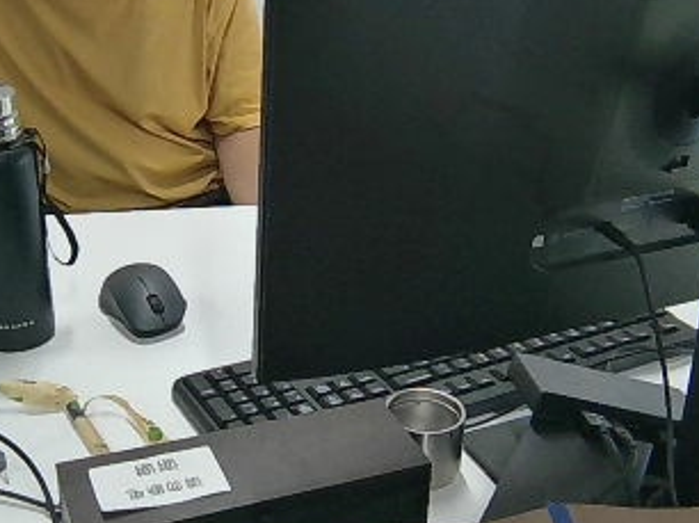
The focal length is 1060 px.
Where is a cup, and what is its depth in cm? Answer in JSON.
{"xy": [426, 412], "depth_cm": 77.5}
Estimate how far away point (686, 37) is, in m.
0.605
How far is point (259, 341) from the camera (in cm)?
61.8
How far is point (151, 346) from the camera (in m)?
0.935
